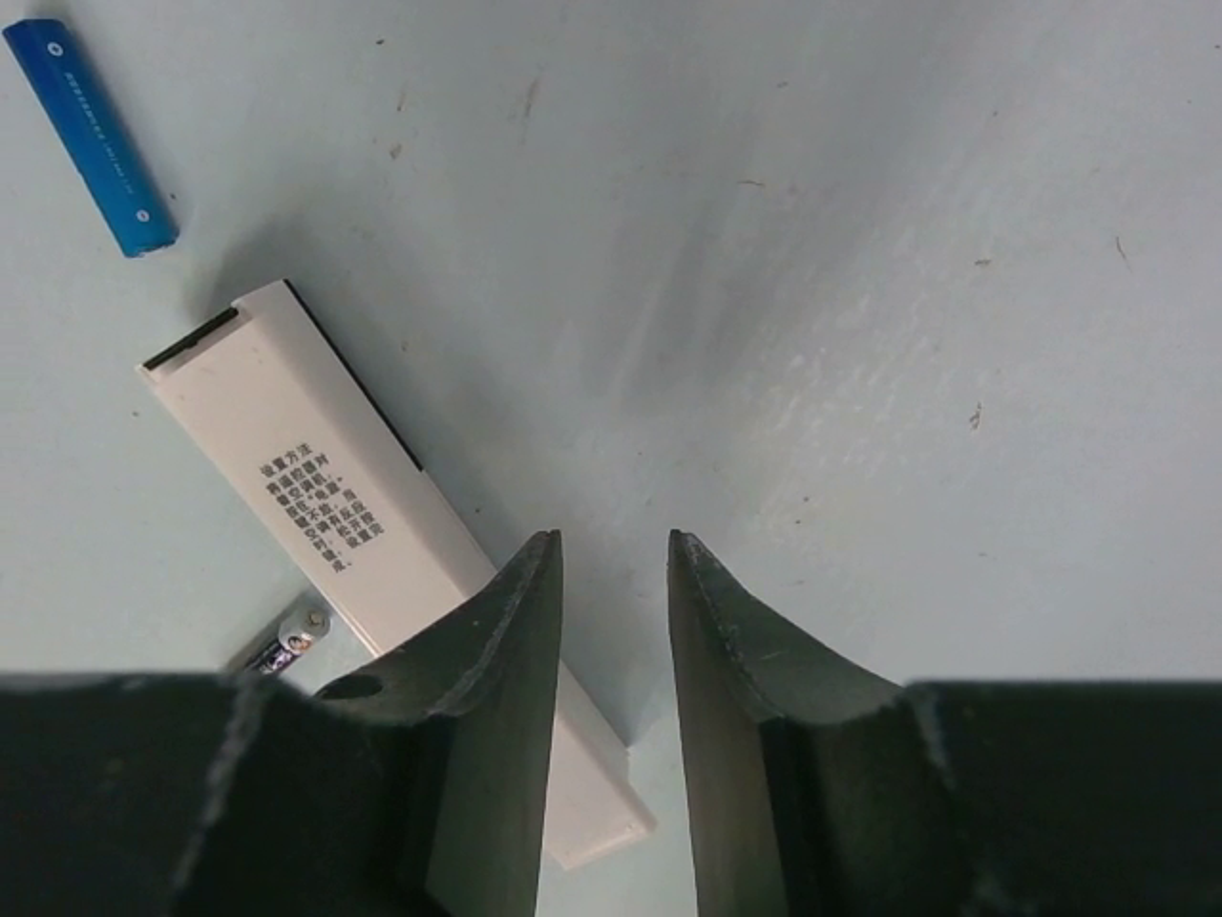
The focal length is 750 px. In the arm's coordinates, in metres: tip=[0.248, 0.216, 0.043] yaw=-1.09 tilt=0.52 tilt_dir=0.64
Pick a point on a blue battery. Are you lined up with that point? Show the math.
Blue battery: at (52, 62)
Going straight down, the gripper lands at: (625, 493)
Offset right in the image ~ -0.108 m
Offset up in the image ~ 0.090 m
Image right, in the arm's axes = (cos(yaw), sin(yaw)) = (cos(-1.09), sin(-1.09)) = (0.462, -0.887)
Image up, in the arm's axes = (-sin(yaw), cos(yaw)) = (0.887, 0.462)
Move = offset right * image right + offset up * image up = -0.108 * (0.462, -0.887) + 0.090 * (0.887, 0.462) = (0.030, 0.137) m
Target = tip + move = (0.248, 0.216) + (0.030, 0.137) = (0.278, 0.353) m
Distance to move = sqrt(0.030**2 + 0.137**2) = 0.140 m
Lined up (within 0.02 m)? 0.140 >= 0.02, so no
